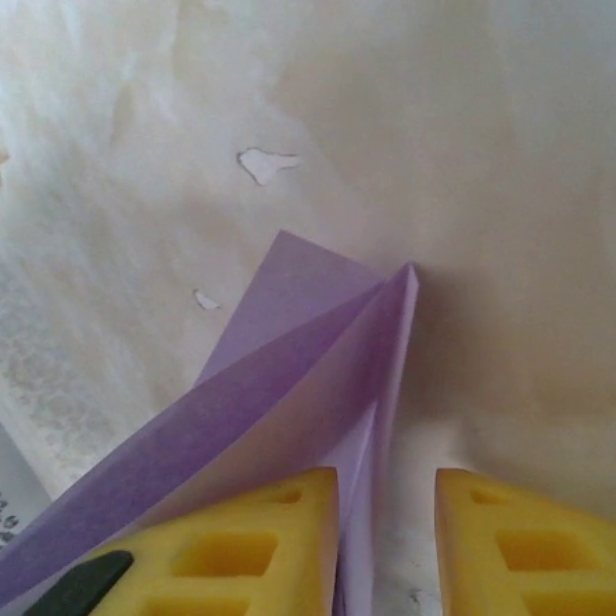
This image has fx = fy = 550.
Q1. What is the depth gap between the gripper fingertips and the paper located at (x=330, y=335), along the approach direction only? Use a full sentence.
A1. The forward distance from the fingertips along the approach axis to the paper located at (x=330, y=335) is 20 millimetres.

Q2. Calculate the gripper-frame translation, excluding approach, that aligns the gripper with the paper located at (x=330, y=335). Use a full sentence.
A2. Getting the TCP in line with the paper located at (x=330, y=335) takes 11 millimetres to the left and 20 millimetres up.

